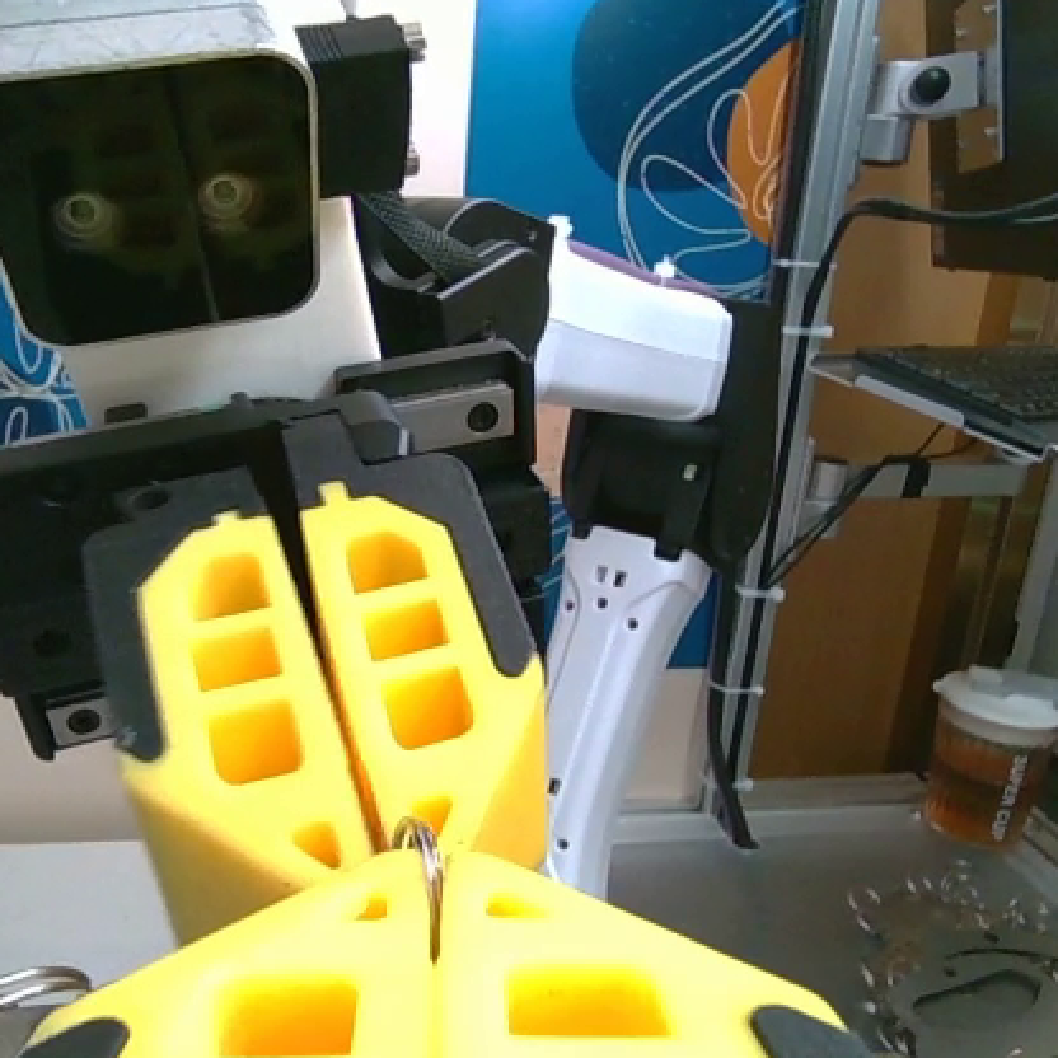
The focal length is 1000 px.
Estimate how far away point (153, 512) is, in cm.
15.0
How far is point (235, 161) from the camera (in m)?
0.130
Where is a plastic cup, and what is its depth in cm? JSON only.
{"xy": [1000, 721], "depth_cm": 77.0}
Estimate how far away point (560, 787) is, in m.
0.472
